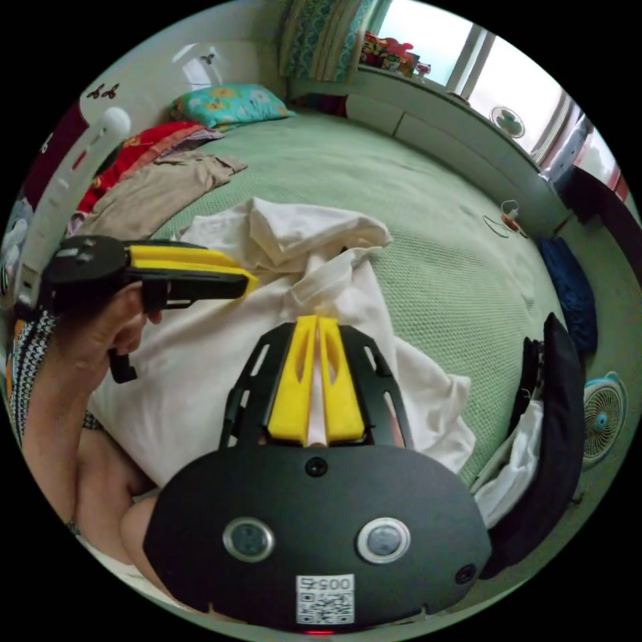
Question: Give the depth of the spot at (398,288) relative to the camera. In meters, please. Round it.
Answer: Estimated at 0.24 meters.

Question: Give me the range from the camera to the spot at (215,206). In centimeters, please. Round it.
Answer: It's about 25 centimeters away.

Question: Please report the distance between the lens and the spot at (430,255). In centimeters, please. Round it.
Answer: That's 28 centimeters.

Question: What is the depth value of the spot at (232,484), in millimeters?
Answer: 39 millimeters or so.

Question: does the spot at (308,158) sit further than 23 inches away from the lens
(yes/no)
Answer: no

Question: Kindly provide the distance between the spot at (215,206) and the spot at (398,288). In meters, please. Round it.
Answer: Straight line: 0.32 meters.

